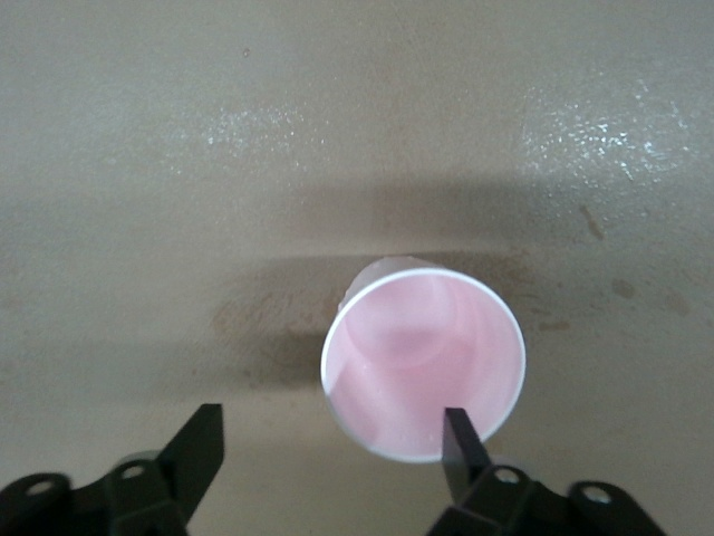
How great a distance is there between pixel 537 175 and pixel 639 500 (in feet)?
0.734

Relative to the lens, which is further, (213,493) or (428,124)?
(213,493)

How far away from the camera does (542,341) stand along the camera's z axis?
25.0cm

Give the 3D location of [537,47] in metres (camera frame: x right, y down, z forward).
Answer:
(0.088, -0.112, 0.213)

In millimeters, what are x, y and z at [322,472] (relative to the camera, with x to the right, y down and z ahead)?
(-23, 123, 264)

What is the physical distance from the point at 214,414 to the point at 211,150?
13.4 centimetres

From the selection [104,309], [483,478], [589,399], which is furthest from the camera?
[589,399]

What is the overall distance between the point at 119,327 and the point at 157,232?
0.059 metres

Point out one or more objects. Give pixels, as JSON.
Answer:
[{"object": "cup", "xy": [423, 362]}]

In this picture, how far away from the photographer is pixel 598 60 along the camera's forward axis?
0.709 ft

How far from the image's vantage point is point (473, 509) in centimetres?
9.2

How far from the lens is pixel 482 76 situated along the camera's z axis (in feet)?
0.707

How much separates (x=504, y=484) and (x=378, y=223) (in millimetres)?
150

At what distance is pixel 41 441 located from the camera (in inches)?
9.89

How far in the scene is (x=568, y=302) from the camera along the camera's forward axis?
0.803 ft

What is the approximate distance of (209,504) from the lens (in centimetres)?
26.6

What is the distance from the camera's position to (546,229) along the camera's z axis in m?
0.235
